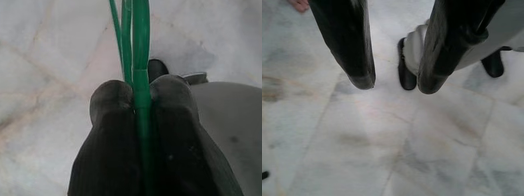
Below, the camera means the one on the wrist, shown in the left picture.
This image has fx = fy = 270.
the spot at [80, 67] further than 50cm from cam yes
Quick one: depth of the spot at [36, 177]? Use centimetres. Around 65.5cm.
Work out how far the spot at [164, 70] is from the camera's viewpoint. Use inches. 23.3in or so.
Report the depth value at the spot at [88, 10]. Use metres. Maybe 0.591m.
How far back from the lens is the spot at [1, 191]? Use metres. Maybe 0.665m.
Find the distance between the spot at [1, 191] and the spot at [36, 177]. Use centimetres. That's roughly 10.1cm.
